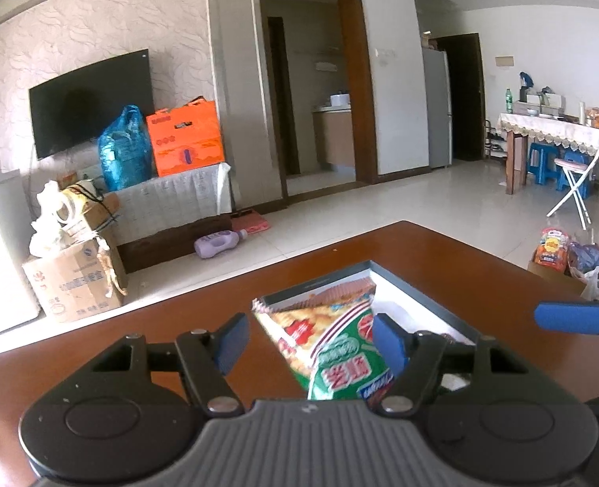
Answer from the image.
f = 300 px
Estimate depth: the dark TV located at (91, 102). ~5 ft
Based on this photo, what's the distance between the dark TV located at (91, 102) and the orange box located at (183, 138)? ~3 ft
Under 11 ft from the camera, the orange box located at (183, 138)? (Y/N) Y
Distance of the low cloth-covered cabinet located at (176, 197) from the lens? ~5 ft
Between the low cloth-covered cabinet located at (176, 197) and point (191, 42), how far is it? ~4 ft
